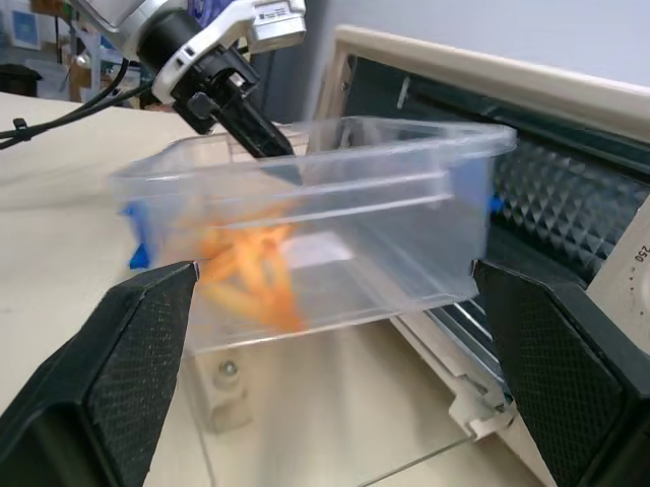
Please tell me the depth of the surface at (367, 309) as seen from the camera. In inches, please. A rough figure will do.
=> The camera is 7 inches from the surface at (367, 309).
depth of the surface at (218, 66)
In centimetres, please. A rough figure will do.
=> Close to 25 centimetres.
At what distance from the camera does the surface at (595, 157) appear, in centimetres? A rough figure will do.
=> Approximately 19 centimetres.
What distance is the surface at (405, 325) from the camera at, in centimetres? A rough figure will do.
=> Somewhere near 26 centimetres.
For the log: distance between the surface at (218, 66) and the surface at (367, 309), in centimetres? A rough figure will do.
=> I'd say 18 centimetres.
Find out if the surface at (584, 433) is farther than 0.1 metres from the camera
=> No.
